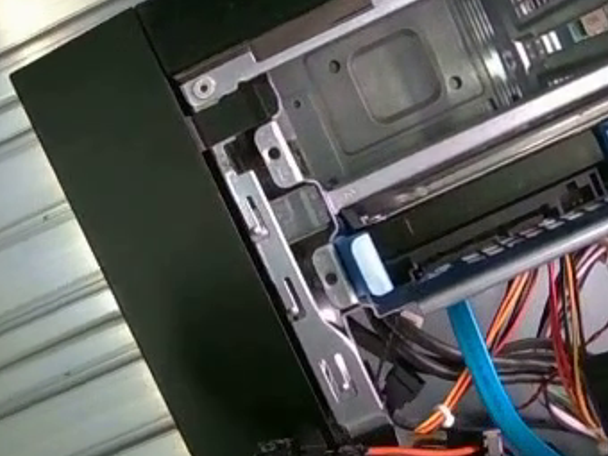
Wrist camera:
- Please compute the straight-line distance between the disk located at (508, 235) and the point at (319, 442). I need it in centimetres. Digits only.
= 7.4
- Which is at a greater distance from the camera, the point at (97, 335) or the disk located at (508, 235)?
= point at (97, 335)
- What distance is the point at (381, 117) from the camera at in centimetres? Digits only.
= 33.5
